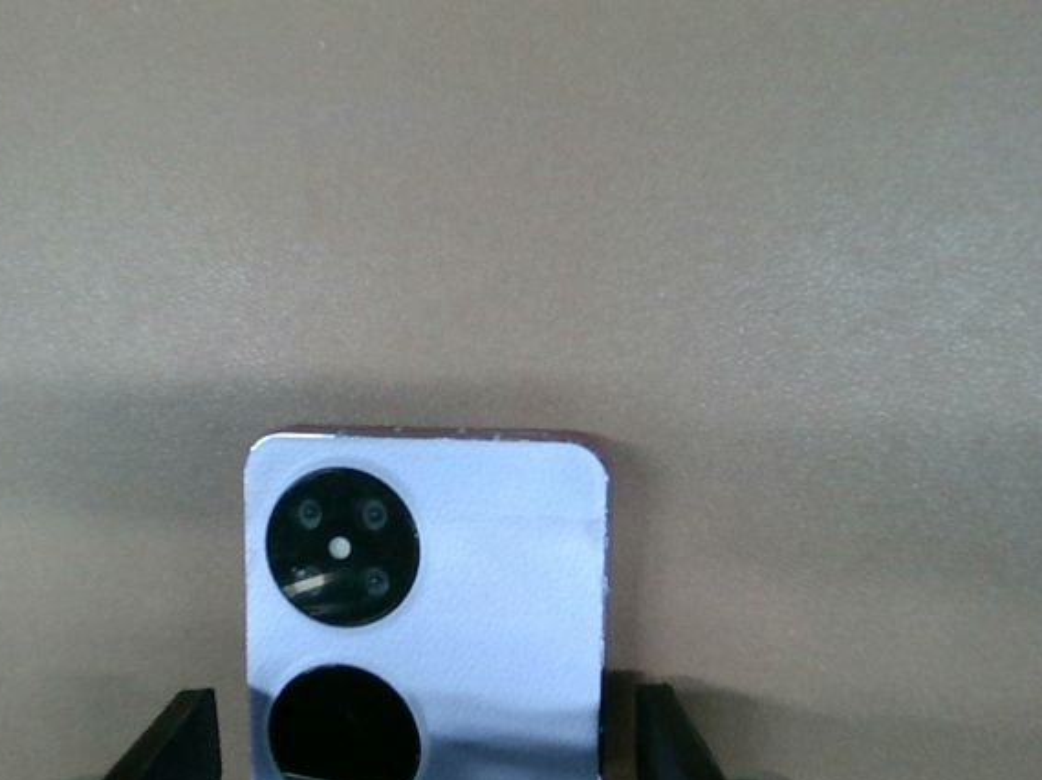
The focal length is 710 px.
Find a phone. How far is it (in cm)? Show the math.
Pixel: (427, 566)
Edges: (248, 637), (604, 647)
Span in the image = sqrt((604 - 248)^2 + (647 - 637)^2) = 356 px
Real span ≈ 7.1 cm
Depth = focal length * real span / span in the image = 710 * 7.1 / 356 = 14.2 cm
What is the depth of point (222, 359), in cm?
16.0
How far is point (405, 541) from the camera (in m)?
0.136
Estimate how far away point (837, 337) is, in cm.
13.8
